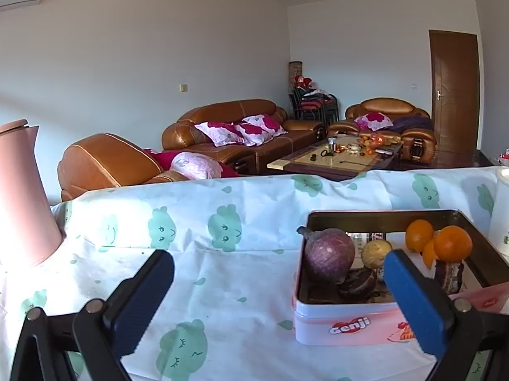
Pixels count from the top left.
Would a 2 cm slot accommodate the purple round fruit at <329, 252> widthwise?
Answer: No
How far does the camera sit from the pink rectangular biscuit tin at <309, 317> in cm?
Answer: Around 15.7 cm
